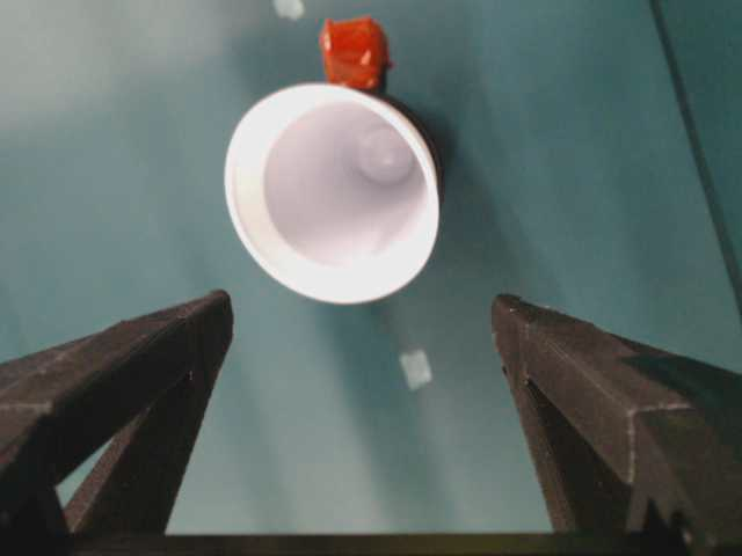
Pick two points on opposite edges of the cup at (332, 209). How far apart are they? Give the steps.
Actual size ≈ 8.0 cm
Edges: (332, 85), (332, 302)
Size in the image = 302 - 85 = 217 px
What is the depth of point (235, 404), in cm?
37.1
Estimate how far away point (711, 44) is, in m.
0.32
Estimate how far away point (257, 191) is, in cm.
28.0
